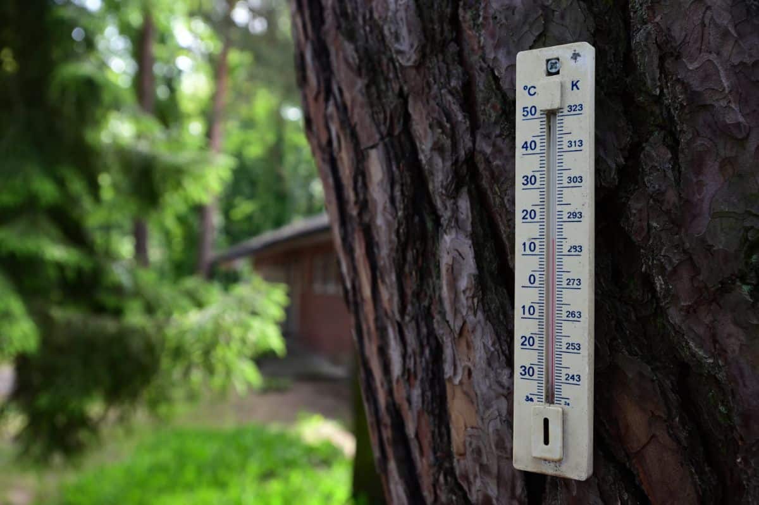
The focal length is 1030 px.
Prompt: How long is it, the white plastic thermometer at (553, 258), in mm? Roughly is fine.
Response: 197mm

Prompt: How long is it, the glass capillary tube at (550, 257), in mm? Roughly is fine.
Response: 134mm

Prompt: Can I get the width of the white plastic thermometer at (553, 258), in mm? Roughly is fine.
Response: 35mm

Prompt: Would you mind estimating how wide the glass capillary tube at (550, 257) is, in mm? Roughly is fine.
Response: 4mm

